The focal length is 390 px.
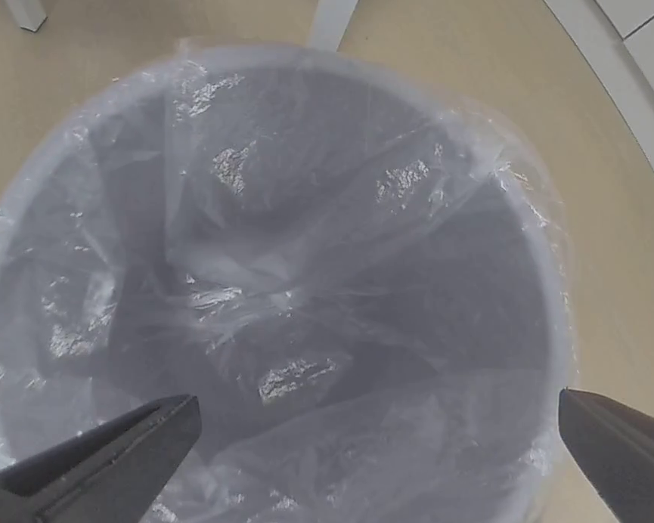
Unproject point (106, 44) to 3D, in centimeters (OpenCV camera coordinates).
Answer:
(-24.7, -22.5, 36.0)

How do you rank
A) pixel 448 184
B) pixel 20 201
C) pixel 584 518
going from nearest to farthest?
pixel 20 201, pixel 448 184, pixel 584 518

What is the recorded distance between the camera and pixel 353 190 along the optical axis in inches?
8.29

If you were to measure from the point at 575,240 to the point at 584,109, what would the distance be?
0.766ft

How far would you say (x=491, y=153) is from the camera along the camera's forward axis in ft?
0.53

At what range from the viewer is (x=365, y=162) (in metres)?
0.20

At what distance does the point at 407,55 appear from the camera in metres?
0.45

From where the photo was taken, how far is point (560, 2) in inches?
20.26

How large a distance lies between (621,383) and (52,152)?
0.63 meters

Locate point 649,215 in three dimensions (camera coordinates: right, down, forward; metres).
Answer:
(0.523, -0.060, 0.510)

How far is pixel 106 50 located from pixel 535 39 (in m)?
0.62

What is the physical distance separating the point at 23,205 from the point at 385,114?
0.16 m

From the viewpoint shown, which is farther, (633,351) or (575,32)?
(575,32)

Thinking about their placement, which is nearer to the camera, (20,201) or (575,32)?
(20,201)

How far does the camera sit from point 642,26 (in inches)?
16.31

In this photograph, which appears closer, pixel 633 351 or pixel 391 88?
pixel 391 88

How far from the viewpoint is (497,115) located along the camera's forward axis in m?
0.47

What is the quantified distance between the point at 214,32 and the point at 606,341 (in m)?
0.62

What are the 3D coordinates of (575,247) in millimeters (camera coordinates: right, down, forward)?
(329, -11, 460)

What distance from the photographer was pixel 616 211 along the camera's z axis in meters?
0.49

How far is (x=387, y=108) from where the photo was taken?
17.5 cm

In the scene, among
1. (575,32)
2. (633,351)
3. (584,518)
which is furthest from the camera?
(575,32)

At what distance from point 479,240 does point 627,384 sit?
476 millimetres
